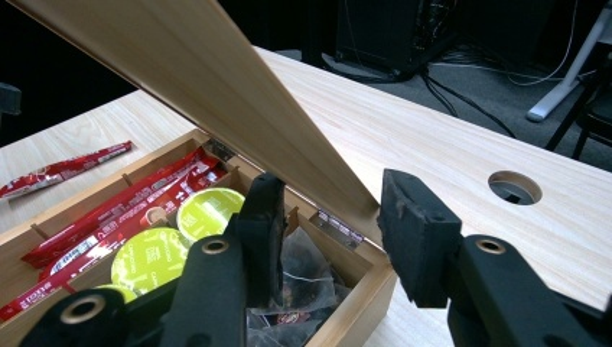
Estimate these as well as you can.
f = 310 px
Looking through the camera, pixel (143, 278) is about 19.9 cm away.
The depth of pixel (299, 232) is 20.4 cm.
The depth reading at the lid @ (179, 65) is 4.6 cm.
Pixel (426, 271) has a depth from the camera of 7.4 cm.
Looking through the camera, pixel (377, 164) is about 36.8 cm away.
